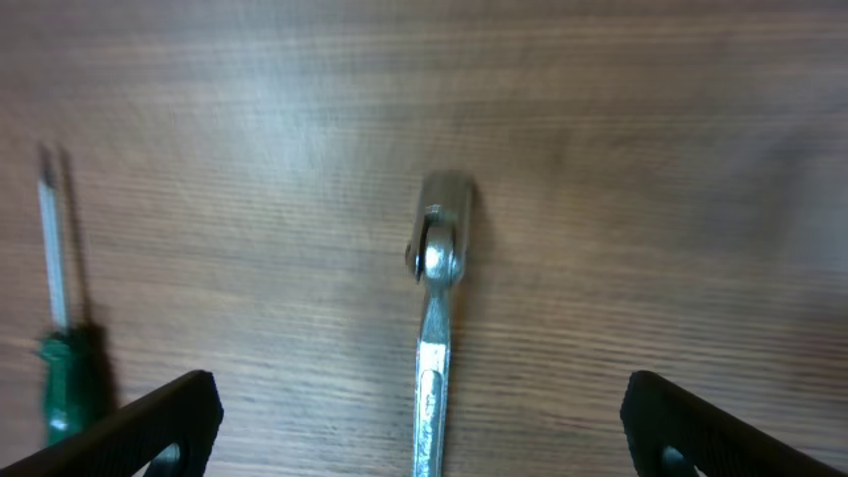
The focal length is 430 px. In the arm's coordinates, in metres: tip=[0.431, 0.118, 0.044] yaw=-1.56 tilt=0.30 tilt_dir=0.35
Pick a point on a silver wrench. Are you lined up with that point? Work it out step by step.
Silver wrench: pixel (440, 229)
Going straight down, the gripper lands at: (433, 337)
Gap right in the picture ≈ 0.002 m
Gap up in the picture ≈ 0.033 m
Picture right, in the arm's axes = (cos(yaw), sin(yaw)) = (cos(-1.56), sin(-1.56)) = (0.011, -1.000)
Picture up, in the arm's axes = (-sin(yaw), cos(yaw)) = (1.000, 0.011)
Move = gap right × picture right + gap up × picture up = 0.002 × (0.011, -1.000) + 0.033 × (1.000, 0.011) = (0.033, -0.002) m
Target = tip + move = (0.431, 0.118) + (0.033, -0.002) = (0.464, 0.116) m
Distance to move = √(0.033² + (-0.002)²) = 0.033 m
Lined up (within 0.02 m)? 0.033 ≥ 0.02, so no
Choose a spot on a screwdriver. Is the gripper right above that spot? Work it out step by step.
Screwdriver: pixel (74, 386)
Going straight down, the gripper lands at: (433, 337)
Gap right in the picture ≈ -0.129 m
Gap up in the picture ≈ -0.029 m
Picture right, in the arm's axes = (cos(yaw), sin(yaw)) = (cos(-1.56), sin(-1.56)) = (0.011, -1.000)
Picture up, in the arm's axes = (-sin(yaw), cos(yaw)) = (1.000, 0.011)
Move = gap right × picture right + gap up × picture up = -0.129 × (0.011, -1.000) + (-0.029) × (1.000, 0.011) = (-0.030, 0.129) m
Target = tip + move = (0.431, 0.118) + (-0.030, 0.129) = (0.401, 0.247) m
Distance to move = √((-0.030)² + 0.129²) = 0.132 m
Lined up (within 0.02 m)? 0.132 ≥ 0.02, so no
